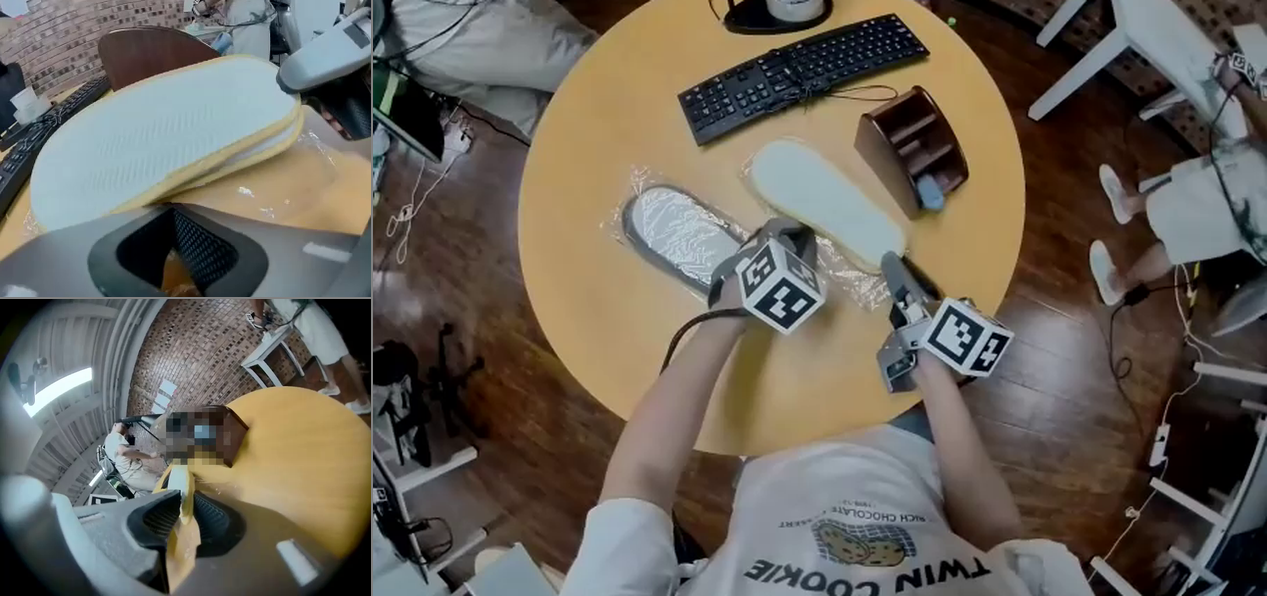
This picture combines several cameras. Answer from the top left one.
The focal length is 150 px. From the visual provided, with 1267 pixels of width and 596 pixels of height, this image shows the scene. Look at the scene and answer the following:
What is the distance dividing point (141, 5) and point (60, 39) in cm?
84.2

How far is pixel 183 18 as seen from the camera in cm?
134.3

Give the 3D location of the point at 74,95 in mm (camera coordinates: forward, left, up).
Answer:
(280, 266, 123)

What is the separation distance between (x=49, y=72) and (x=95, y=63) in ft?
1.424

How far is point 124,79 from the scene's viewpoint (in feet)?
0.556

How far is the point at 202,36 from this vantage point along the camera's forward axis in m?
0.987

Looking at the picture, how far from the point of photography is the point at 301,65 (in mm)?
84

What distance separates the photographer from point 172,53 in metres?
0.152

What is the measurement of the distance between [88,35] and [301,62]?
155.3 centimetres

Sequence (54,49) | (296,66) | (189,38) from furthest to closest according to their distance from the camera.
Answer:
1. (54,49)
2. (189,38)
3. (296,66)

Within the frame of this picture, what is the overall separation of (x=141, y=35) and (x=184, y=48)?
5.2 cm

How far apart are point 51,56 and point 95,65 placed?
413 mm

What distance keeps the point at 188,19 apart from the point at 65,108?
1.889m

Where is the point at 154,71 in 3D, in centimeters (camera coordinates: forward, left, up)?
(16.5, 3.8, 9.7)

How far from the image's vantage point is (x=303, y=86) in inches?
3.43

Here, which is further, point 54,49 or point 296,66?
point 54,49

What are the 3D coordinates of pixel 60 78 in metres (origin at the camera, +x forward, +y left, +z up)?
(0.960, 1.111, 0.617)

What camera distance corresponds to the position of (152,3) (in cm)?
105.5

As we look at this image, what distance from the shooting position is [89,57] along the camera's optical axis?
1027mm

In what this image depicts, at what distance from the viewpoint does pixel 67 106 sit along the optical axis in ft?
0.774

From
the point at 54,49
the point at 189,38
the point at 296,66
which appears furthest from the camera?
the point at 54,49
